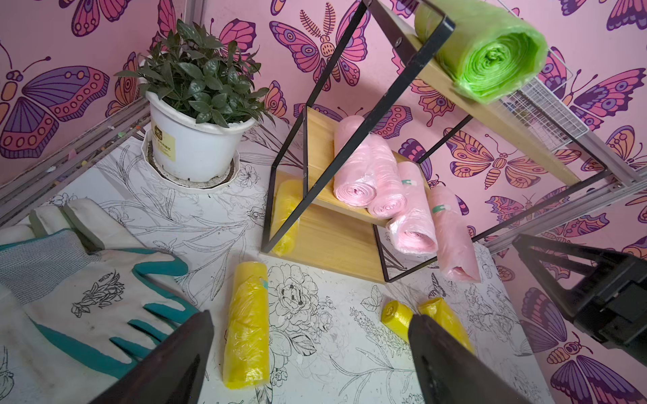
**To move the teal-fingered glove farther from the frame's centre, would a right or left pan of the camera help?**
Right.

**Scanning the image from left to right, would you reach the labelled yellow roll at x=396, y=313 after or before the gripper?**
After.

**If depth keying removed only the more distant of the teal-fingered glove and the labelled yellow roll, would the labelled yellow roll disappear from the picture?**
Yes.

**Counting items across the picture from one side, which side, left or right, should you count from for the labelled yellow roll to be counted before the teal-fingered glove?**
Right.

